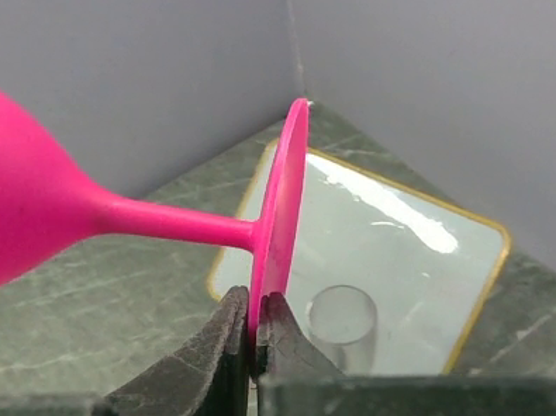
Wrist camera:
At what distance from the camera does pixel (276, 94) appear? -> About 94.0 cm
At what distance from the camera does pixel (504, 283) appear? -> About 65.0 cm
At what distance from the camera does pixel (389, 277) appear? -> About 57.5 cm
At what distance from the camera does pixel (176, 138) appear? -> About 87.0 cm
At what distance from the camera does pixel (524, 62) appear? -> About 53.7 cm
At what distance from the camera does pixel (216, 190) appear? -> About 83.4 cm
